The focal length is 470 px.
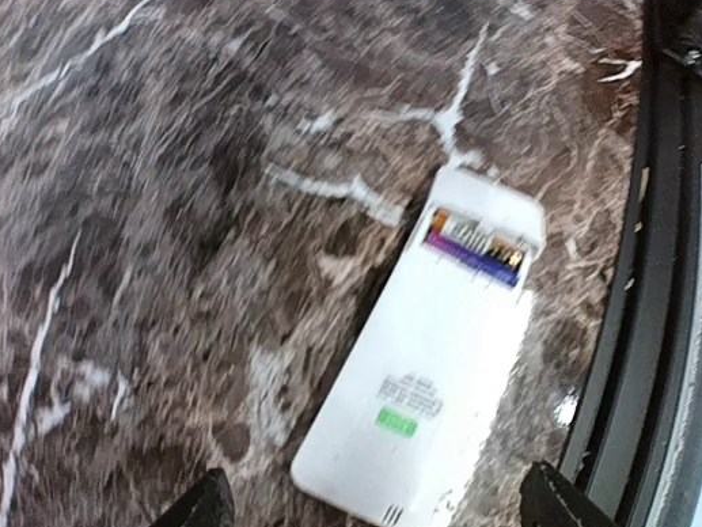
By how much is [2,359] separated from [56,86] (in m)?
0.163

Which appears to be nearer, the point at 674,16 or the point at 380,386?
the point at 380,386

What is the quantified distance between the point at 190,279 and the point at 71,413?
0.264 feet

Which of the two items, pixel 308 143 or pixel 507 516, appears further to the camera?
pixel 308 143

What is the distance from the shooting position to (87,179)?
0.209 metres

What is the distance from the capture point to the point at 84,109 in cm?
22.5

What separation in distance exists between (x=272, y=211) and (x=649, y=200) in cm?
21.2

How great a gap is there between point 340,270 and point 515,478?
0.117 metres

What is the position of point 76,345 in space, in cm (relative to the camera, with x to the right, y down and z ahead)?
(-12.0, 3.7, 17.8)

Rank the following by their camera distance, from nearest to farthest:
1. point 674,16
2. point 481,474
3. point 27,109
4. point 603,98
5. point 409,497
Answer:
point 409,497 → point 481,474 → point 27,109 → point 603,98 → point 674,16

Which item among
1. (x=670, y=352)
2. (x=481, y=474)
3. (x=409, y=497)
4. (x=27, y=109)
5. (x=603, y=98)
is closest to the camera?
(x=409, y=497)

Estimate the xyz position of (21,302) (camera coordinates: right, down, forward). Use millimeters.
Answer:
(-156, 20, 182)

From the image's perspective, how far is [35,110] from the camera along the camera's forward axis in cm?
22.3

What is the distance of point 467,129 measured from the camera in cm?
23.8

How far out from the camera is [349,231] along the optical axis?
20.9cm

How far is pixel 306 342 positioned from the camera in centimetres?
18.9

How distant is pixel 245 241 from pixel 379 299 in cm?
6.7

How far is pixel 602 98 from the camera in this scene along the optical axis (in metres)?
0.260

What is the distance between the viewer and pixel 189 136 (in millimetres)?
222

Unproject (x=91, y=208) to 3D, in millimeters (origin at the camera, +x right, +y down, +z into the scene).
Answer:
(-127, -26, 203)

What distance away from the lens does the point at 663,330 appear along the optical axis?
202 mm

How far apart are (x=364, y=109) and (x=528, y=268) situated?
0.117 meters

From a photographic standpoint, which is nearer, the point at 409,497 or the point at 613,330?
the point at 409,497
